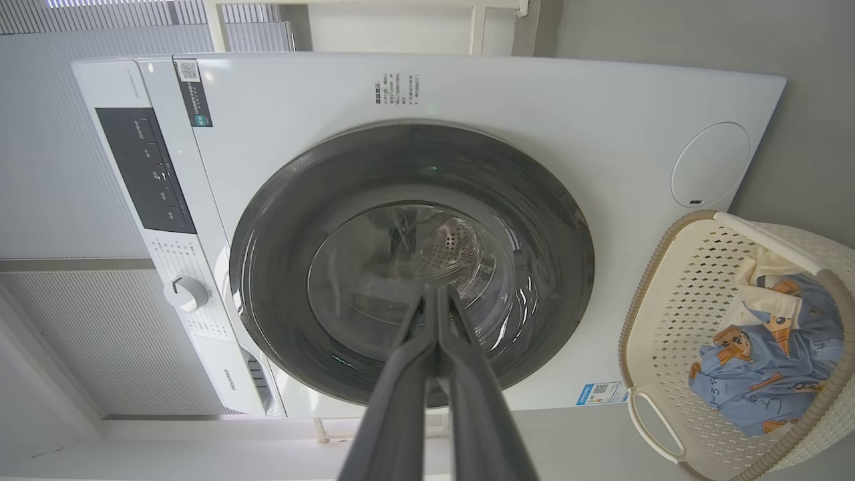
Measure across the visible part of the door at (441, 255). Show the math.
Real span ≈ 43.6 cm
Endpoints: (230, 280), (591, 239)
Span in the image = √((591 − 230)² + (280 − 239)²) = 363 px
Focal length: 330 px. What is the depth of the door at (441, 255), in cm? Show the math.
Distance = focal length × real span ÷ span in the image = 330 × 43.6 ÷ 363 = 39.6 cm
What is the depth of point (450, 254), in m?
0.497
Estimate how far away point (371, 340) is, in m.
0.539
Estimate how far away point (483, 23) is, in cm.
104.5
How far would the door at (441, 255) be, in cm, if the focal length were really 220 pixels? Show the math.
Distance = focal length × real span ÷ span in the image = 220 × 43.6 ÷ 363 = 26.4 cm
